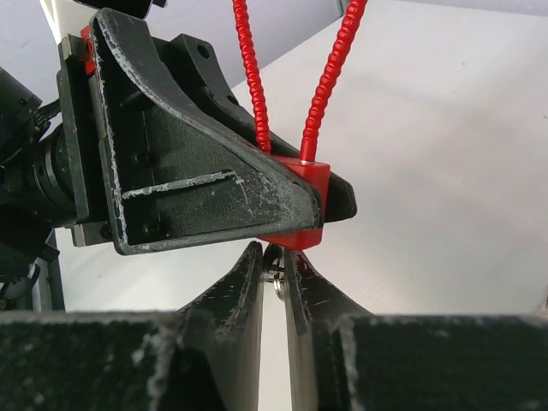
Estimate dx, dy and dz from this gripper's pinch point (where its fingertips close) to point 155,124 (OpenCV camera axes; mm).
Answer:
(-48, -51, 2)

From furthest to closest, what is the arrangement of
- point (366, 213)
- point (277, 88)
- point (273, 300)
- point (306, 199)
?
point (277, 88) > point (366, 213) > point (273, 300) > point (306, 199)

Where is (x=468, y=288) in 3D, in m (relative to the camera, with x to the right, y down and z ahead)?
(0.149, 0.063, 0.281)

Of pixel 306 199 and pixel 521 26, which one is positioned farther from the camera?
pixel 521 26

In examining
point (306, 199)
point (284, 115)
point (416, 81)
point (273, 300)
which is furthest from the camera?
point (284, 115)

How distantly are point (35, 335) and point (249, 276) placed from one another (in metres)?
0.07

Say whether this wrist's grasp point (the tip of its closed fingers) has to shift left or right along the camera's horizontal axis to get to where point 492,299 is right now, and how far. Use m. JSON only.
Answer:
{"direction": "right", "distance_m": 0.162}

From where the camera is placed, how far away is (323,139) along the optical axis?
47.1cm

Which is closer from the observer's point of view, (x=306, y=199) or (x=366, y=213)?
(x=306, y=199)

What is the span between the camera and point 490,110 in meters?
0.40

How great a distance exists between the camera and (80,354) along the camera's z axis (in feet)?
0.11

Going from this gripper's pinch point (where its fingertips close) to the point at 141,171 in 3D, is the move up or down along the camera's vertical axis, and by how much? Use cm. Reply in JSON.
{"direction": "up", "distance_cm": 3.2}

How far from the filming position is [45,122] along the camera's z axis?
0.21m

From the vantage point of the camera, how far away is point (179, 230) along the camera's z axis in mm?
149

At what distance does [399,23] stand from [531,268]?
0.48 meters

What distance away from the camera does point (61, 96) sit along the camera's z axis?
15.6cm

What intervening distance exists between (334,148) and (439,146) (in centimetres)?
11.9

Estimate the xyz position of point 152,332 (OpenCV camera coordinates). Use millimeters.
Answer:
(-11, 12, 35)

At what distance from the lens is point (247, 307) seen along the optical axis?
8.7cm

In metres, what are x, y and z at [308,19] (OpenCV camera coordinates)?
(0.072, -0.388, 0.764)

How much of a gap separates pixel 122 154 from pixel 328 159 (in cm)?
32.2

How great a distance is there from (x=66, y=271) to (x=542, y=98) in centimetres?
59.5

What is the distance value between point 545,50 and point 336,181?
0.46 metres

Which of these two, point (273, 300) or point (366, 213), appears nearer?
point (273, 300)

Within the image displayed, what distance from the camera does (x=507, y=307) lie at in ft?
0.86

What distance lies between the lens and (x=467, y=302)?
0.27m

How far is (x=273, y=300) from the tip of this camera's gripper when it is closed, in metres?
0.20
